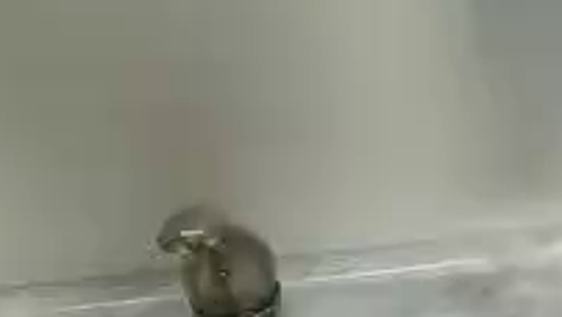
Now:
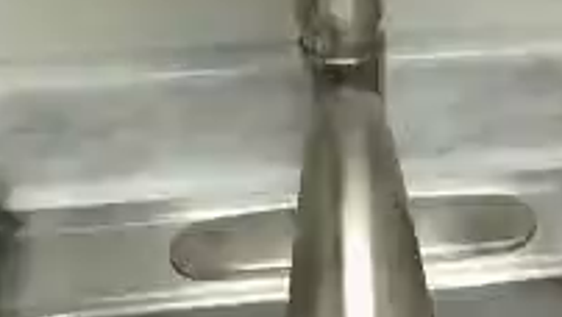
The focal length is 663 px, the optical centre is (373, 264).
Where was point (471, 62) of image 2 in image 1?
[383, 281]
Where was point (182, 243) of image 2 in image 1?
out of view
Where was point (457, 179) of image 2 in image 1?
out of view
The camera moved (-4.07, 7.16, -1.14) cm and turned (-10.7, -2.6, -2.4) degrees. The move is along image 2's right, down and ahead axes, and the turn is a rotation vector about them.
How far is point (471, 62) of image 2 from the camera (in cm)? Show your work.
Same point in image 1: (383, 281)
Lens distortion: small
Corrected for the turn = (383, 281) rotated by (10.7, 2.6, 2.4) degrees = (415, 157)
Shift in y = 157 - 62 = 95 px
Pixels from centre = 157 - 264 = -107 px
Depth = (focal length × move down - pixels from centre × move ahead) / shift = (663 × 7.16 - (-107) × (-1.14)) / 95 = (4747.08 - 121.98) / 95 = 4625.1 / 95 = 48.7 cm
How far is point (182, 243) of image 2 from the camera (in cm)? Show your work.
Same point in image 1: out of view, so can't triangulate
Depth by eye ≈ 47.9 cm
